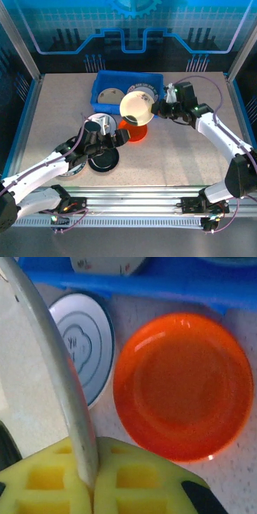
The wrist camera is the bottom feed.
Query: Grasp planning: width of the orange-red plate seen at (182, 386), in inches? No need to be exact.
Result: ~6 in
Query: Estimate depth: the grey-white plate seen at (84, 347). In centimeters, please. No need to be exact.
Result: ~39 cm
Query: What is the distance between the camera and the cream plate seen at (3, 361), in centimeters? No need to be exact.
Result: ~15 cm
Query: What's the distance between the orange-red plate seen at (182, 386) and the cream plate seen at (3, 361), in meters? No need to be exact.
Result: ~0.20 m
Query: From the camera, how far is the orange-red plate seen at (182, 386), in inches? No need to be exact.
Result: ~11 in
